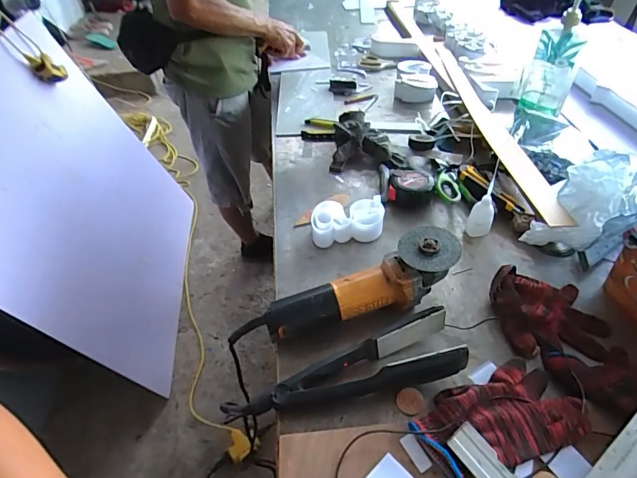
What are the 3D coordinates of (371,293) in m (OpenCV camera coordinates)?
(0.074, 0.074, 0.579)

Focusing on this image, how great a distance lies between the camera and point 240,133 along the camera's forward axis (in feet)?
3.660

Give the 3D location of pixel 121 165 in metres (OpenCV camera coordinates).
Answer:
(-0.662, -0.254, 1.465)

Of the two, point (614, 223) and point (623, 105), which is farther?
point (623, 105)

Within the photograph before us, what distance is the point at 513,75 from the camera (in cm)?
100.7

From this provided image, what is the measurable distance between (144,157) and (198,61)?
790 millimetres

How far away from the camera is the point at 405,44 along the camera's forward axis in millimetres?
1222

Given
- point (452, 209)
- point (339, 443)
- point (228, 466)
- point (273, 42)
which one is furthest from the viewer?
point (228, 466)

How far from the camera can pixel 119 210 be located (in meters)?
1.396

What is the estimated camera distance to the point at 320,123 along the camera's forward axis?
950mm

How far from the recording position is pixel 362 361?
565mm

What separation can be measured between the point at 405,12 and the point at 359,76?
0.483m

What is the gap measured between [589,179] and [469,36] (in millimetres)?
877

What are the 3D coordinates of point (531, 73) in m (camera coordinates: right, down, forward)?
(0.490, -0.381, 0.917)

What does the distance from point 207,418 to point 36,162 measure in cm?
82.6

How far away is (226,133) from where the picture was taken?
112.0cm

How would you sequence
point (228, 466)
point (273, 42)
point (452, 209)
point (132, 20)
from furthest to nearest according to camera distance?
point (228, 466) > point (273, 42) > point (132, 20) > point (452, 209)

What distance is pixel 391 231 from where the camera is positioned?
28.95 inches

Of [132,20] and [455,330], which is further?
[132,20]

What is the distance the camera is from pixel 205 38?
3.072 ft

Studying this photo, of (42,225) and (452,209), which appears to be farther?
(42,225)

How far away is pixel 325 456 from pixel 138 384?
92.4 centimetres

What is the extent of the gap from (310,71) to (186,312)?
0.909m
